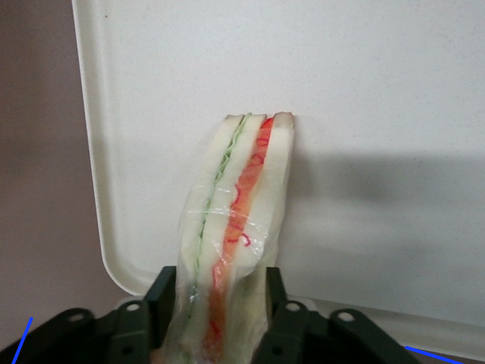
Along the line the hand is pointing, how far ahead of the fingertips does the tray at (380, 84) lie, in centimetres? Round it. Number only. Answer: 3
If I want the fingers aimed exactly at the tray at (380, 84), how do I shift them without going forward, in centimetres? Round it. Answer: 9 to the right; 11 up
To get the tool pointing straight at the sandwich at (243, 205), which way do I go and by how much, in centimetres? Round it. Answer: 1 to the right; 4 up
